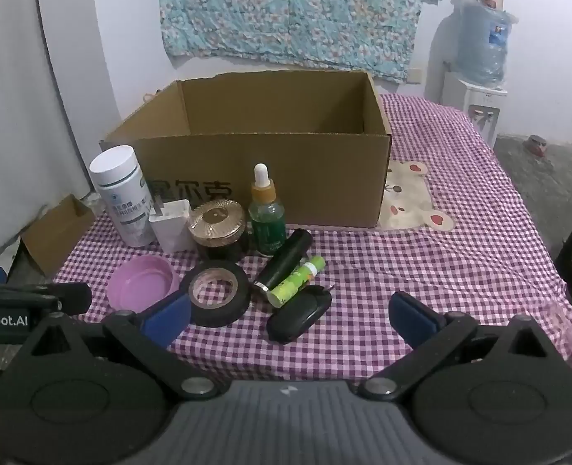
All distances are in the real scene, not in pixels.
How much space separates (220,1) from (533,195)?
1.83m

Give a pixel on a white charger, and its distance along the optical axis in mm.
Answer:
[170, 225], 309 mm

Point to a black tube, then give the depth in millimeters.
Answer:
[284, 264], 290 millimeters

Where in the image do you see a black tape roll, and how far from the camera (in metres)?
(215, 294), 0.294 metres

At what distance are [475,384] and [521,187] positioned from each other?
165.3cm

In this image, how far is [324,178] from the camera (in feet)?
0.99

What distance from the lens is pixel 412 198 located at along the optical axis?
1.239 feet

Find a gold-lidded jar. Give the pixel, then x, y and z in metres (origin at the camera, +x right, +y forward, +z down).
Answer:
(218, 228), at (-0.066, 0.294, -0.004)

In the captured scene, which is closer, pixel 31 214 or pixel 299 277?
pixel 299 277

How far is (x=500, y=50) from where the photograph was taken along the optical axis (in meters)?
0.97

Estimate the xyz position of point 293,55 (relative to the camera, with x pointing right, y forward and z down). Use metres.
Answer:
(0.035, 1.356, -0.889)

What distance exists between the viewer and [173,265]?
1.055 feet

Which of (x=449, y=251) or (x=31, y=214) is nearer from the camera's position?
(x=449, y=251)

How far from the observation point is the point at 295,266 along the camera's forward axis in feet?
0.97

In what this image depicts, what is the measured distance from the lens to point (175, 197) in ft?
1.15

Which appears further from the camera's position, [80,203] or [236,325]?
[80,203]

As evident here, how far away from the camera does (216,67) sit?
142.3 centimetres

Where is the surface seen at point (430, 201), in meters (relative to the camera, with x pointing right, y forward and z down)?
(0.189, 0.369, -0.040)

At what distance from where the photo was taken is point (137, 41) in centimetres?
102.3

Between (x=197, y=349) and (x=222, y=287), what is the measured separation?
71 millimetres

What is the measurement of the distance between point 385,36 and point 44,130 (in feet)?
5.36

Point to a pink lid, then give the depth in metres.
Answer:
[143, 285], 0.295 metres

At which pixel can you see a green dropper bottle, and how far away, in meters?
(267, 216), 0.287 meters
